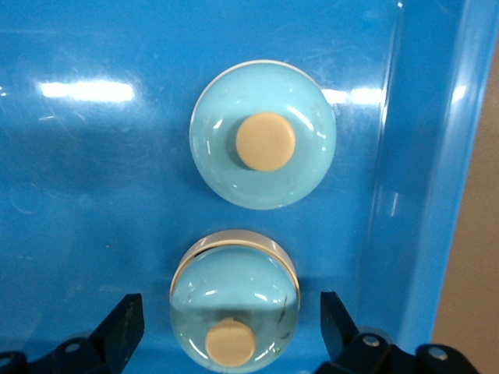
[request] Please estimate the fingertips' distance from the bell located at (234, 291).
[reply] 45 mm
